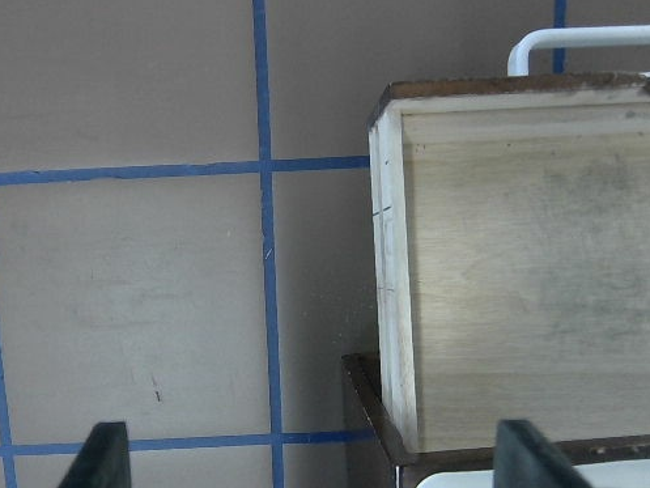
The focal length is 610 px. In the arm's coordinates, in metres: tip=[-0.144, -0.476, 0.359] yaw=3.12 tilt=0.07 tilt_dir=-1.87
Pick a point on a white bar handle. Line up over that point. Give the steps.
White bar handle: pixel (633, 34)
Spot straight below the gripper: (283, 265)
Offset right in the image ≈ 0.207 m
Offset up in the image ≈ 0.150 m
Image right, in the arm's axes = (cos(yaw), sin(yaw)) = (cos(3.12), sin(3.12)) = (-1.000, 0.022)
Image up, in the arm's axes = (-sin(yaw), cos(yaw)) = (-0.022, -1.000)
Move = offset right × image right + offset up × image up = 0.207 × (-1.000, 0.022) + 0.150 × (-0.022, -1.000) = (-0.210, -0.145) m
Target = tip + move = (-0.144, -0.476) + (-0.210, -0.145) = (-0.354, -0.621) m
Length of the move = √((-0.210)² + (-0.145)²) = 0.255 m
Lined up to begin with (within 0.02 m)? 0.255 ≥ 0.02, so no
